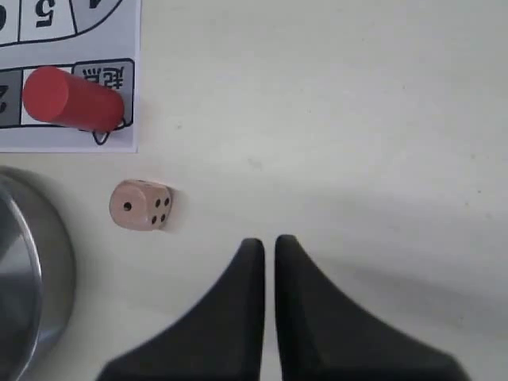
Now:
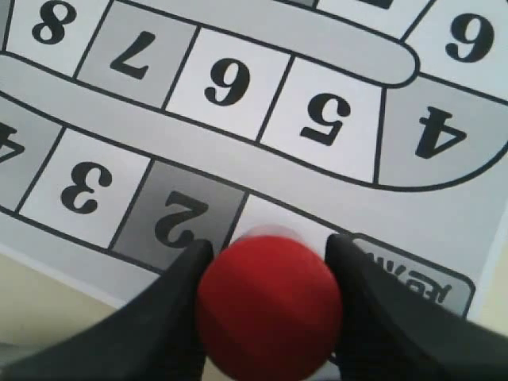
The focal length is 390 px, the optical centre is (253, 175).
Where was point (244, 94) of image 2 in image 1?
[6, 20]
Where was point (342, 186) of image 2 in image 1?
[62, 43]
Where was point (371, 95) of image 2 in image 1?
out of view
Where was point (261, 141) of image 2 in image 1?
[20, 40]
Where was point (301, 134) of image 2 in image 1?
[36, 26]
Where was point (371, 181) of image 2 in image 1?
[74, 33]
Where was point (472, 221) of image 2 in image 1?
[124, 28]
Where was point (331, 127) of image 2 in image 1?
[48, 15]
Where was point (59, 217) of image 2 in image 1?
out of view
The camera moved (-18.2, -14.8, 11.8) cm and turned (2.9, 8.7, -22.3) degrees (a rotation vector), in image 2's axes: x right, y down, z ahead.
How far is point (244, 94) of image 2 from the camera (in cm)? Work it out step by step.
Match in image 1: (6, 20)
Lens distortion: small
Without the rotation = (6, 20) rotated by (-2.9, -8.7, 22.3) degrees = (7, -72)
Parallax in x = 7 - 244 = -237 px
Pixels from centre = 7 - 253 = -246 px
Depth = (focal length × move right - pixels from centre × move ahead) / parallax = (390 × (-18.2) - (-246) × 11.8) / (-237) = (-7098 - (-2902.8)) / (-237) = -4195.2 / (-237) = 17.7 cm
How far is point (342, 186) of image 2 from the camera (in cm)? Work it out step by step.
Match in image 1: (62, 43)
Lens distortion: small
Without the rotation = (62, 43) rotated by (-2.9, -8.7, 22.3) degrees = (56, -23)
Parallax in x = 56 - 342 = -286 px
Pixels from centre = 56 - 253 = -197 px
Depth = (focal length × move right - pixels from centre × move ahead) / parallax = (390 × (-18.2) - (-197) × 11.8) / (-286) = (-7098 - (-2324.6)) / (-286) = -4773.4 / (-286) = 16.7 cm
